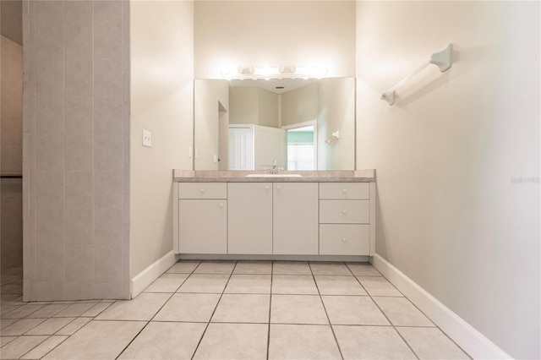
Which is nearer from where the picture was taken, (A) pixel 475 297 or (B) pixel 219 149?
(A) pixel 475 297

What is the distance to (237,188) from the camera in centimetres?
223

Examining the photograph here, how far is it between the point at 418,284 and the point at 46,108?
2388 millimetres

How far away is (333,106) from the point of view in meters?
2.64

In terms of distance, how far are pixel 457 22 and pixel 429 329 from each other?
56.1 inches

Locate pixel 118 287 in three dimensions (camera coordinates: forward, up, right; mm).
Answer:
(1506, -640, -901)

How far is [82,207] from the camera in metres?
1.49

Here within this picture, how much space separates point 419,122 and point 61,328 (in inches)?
83.8

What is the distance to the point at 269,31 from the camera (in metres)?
2.65

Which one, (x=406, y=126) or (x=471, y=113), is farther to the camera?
(x=406, y=126)

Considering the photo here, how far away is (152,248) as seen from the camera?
1824mm

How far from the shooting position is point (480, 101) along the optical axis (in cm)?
100

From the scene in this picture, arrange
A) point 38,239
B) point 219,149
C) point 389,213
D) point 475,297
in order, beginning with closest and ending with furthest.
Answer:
point 475,297 → point 38,239 → point 389,213 → point 219,149

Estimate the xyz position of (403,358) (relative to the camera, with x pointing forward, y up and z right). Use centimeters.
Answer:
(102, -72, 54)

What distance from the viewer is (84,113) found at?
1495 millimetres

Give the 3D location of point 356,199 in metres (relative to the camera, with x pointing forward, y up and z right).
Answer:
(2.19, -0.16, 0.74)

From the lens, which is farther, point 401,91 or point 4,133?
point 4,133

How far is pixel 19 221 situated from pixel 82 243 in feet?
4.39

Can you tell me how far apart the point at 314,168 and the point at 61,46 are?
2.14 meters

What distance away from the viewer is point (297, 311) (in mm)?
1381

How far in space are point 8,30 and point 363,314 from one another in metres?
3.43

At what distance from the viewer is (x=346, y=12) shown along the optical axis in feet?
8.55

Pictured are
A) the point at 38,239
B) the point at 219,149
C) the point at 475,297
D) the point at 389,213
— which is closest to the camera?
the point at 475,297
